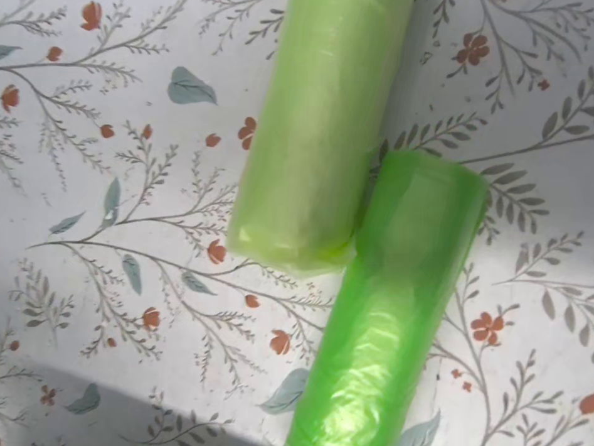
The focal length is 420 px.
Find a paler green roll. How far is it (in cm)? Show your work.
Location: (313, 149)
Opposite edges: (274, 67), (387, 96)
Apparent size = sqrt((387 - 274)**2 + (96 - 67)**2) = 117 px
Real size ~ 4.5 cm
Depth = focal length * real size / apparent size = 420 * 4.5 / 117 = 16.2 cm
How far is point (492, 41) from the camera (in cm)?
18.0
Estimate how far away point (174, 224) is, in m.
0.23
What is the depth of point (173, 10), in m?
0.23
